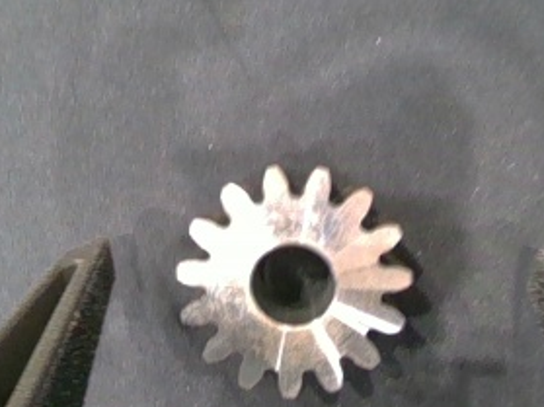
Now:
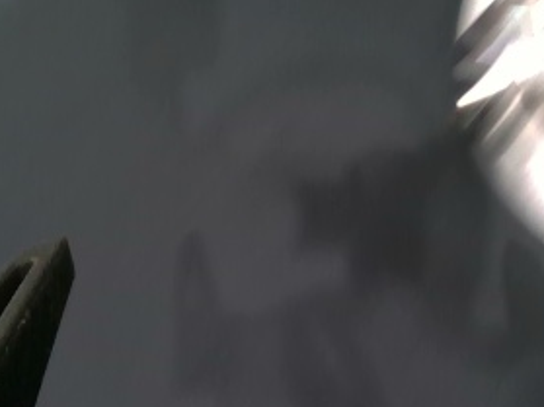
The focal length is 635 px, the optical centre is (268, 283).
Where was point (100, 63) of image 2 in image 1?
out of view
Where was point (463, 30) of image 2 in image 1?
out of view
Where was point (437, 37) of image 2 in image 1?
out of view
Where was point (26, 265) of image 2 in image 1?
on the gripper
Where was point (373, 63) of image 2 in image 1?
out of view
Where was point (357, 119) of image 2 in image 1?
out of view
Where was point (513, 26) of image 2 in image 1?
out of view
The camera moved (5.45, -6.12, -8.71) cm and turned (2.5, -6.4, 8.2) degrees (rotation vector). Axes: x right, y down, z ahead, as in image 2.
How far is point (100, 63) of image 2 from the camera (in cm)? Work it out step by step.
Same point in image 1: out of view, so can't triangulate
Estimated depth ≈ 20.5 cm
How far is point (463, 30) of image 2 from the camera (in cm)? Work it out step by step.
Same point in image 1: out of view, so can't triangulate
Estimated depth ≈ 18.9 cm
